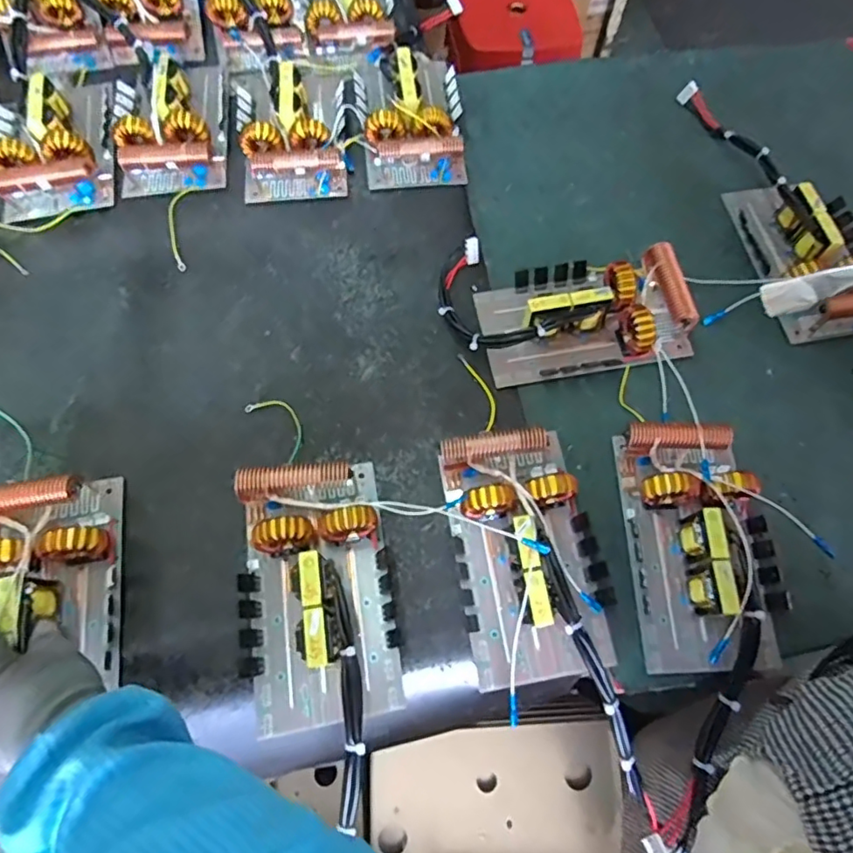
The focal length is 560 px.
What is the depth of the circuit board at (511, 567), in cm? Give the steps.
Edge pixels: (511, 430), (553, 679)
Actual span ~ 22.9 cm
Span in the image = sqrt((553 - 511)**2 + (679 - 430)**2) = 253 px
Distance from the camera = focal length * actual span / span in the image = 560 * 22.9 / 253 = 50.7 cm
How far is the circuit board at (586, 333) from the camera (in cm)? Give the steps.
Edge pixels: (482, 334), (691, 293)
Actual span ~ 23.4 cm
Span in the image = sqrt((691 - 482)**2 + (334 - 293)**2) = 213 px
Distance from the camera = focal length * actual span / span in the image = 560 * 23.4 / 213 = 61.5 cm
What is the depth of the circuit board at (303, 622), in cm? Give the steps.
Edge pixels: (306, 463), (328, 727)
Actual span ~ 23.2 cm
Span in the image = sqrt((328 - 306)**2 + (727 - 463)**2) = 265 px
Distance from the camera = focal length * actual span / span in the image = 560 * 23.2 / 265 = 49.0 cm
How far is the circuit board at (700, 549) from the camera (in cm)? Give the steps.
Edge pixels: (688, 422), (724, 671)
Actual span ~ 23.6 cm
Span in the image = sqrt((724 - 688)**2 + (671 - 422)**2) = 252 px
Distance from the camera = focal length * actual span / span in the image = 560 * 23.6 / 252 = 52.4 cm
